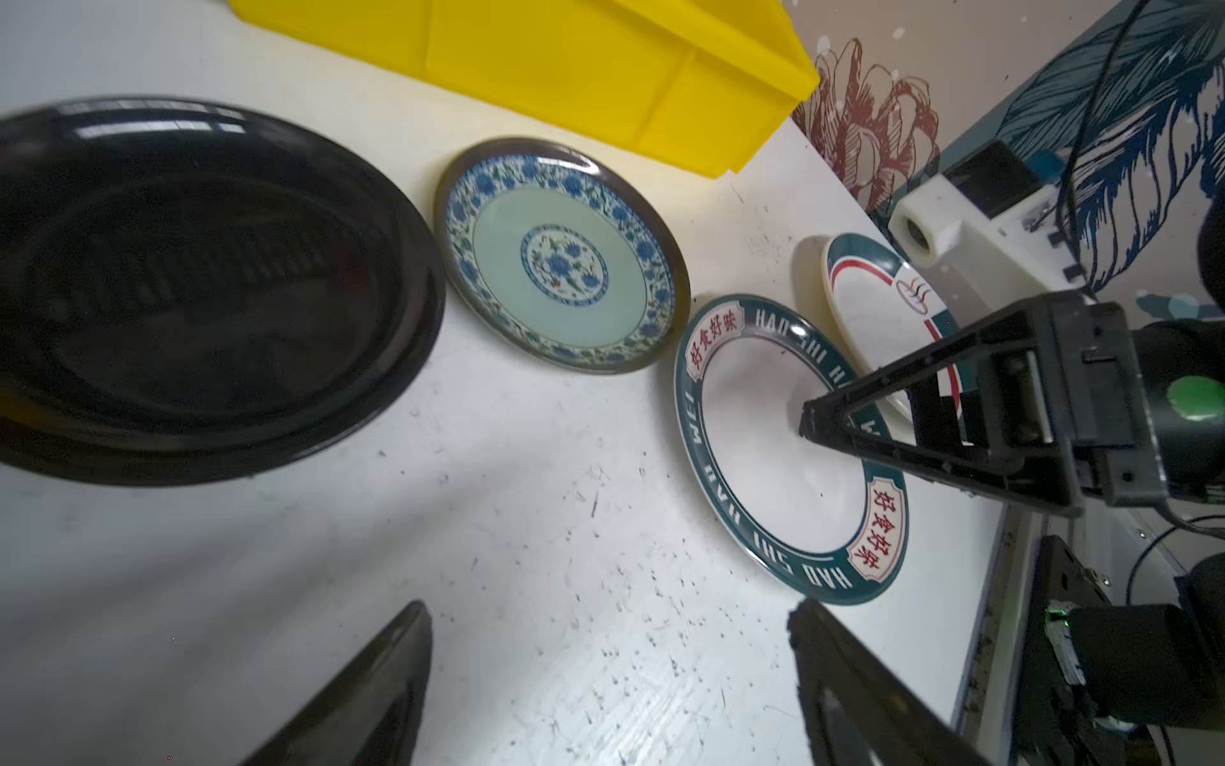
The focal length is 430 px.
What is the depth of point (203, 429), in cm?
13.5
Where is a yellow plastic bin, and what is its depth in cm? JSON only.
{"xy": [678, 81], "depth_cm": 28.7}
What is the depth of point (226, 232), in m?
0.172
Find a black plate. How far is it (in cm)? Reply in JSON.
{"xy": [223, 291], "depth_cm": 16.2}
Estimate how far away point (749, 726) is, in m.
0.187
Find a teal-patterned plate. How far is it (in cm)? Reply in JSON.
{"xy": [563, 259], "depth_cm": 25.2}
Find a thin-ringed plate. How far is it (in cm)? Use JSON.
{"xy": [814, 509], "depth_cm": 25.6}
